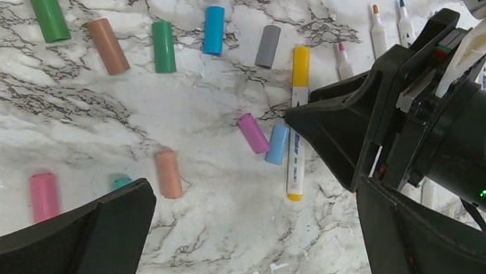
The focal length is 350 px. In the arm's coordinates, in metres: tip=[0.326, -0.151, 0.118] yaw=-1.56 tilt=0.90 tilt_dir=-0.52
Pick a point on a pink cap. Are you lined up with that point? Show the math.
Pink cap: at (42, 184)
Spot straight below the gripper: (177, 153)
Gap right in the picture ≈ -0.077 m
Gap up in the picture ≈ -0.010 m
Picture right, in the arm's axes = (cos(yaw), sin(yaw)) = (cos(-1.56), sin(-1.56)) = (0.011, -1.000)
Picture up, in the arm's axes = (-sin(yaw), cos(yaw)) = (1.000, 0.011)
Move = gap right × picture right + gap up × picture up = -0.077 × (0.011, -1.000) + (-0.010) × (1.000, 0.011) = (-0.011, 0.077) m
Target = tip + move = (0.326, -0.151) + (-0.011, 0.077) = (0.315, -0.074) m
Length of the move = √((-0.011)² + 0.077²) = 0.078 m
Lined up (within 0.02 m)? 0.078 ≥ 0.02, so no
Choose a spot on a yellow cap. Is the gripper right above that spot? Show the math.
Yellow cap: at (300, 69)
Spot straight below the gripper: (177, 153)
Gap right in the picture ≈ 0.098 m
Gap up in the picture ≈ 0.057 m
Picture right, in the arm's axes = (cos(yaw), sin(yaw)) = (cos(-1.56), sin(-1.56)) = (0.011, -1.000)
Picture up, in the arm's axes = (-sin(yaw), cos(yaw)) = (1.000, 0.011)
Move = gap right × picture right + gap up × picture up = 0.098 × (0.011, -1.000) + 0.057 × (1.000, 0.011) = (0.058, -0.097) m
Target = tip + move = (0.326, -0.151) + (0.058, -0.097) = (0.384, -0.248) m
Length of the move = √(0.058² + (-0.097)²) = 0.113 m
Lined up (within 0.02 m)? 0.113 ≥ 0.02, so no
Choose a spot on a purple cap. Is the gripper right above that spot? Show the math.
Purple cap: at (248, 125)
Spot straight below the gripper: (177, 153)
Gap right in the picture ≈ 0.052 m
Gap up in the picture ≈ 0.015 m
Picture right, in the arm's axes = (cos(yaw), sin(yaw)) = (cos(-1.56), sin(-1.56)) = (0.011, -1.000)
Picture up, in the arm's axes = (-sin(yaw), cos(yaw)) = (1.000, 0.011)
Move = gap right × picture right + gap up × picture up = 0.052 × (0.011, -1.000) + 0.015 × (1.000, 0.011) = (0.016, -0.052) m
Target = tip + move = (0.326, -0.151) + (0.016, -0.052) = (0.342, -0.203) m
Length of the move = √(0.016² + (-0.052)²) = 0.054 m
Lined up (within 0.02 m)? 0.054 ≥ 0.02, so no
